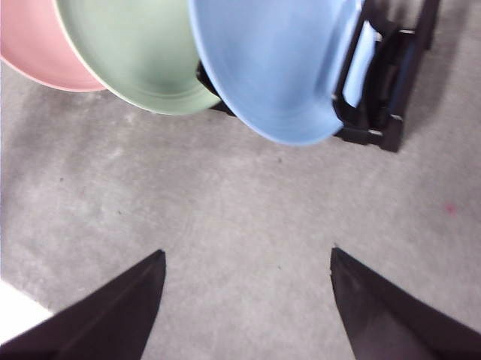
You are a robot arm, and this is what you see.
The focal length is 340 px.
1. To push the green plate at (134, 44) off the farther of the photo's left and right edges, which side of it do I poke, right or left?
left
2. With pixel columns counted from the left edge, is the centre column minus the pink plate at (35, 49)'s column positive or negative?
positive
